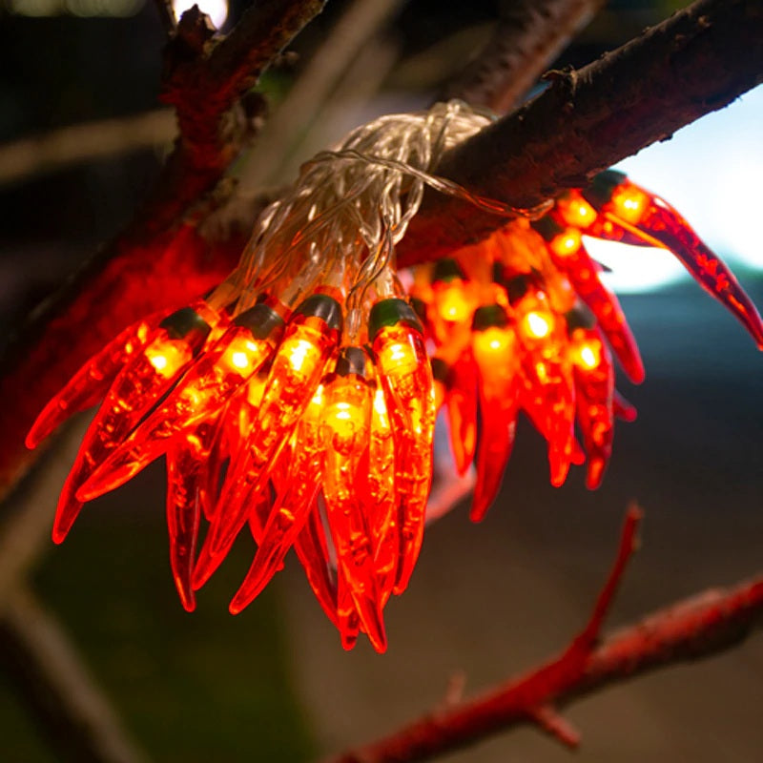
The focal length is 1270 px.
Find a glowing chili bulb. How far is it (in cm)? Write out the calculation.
Location: (346, 486)
Edge pixels: (340, 352), (378, 649)
Span in pixels = √((378 − 340)² + (649 − 352)²) = 299 px
True span ≈ 6.7 cm
Distance = focal length × true span / span in pixels = 1270 × 6.7 / 299 = 28.5 cm
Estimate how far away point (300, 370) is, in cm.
28.5
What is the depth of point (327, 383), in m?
0.292
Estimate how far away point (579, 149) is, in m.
0.308
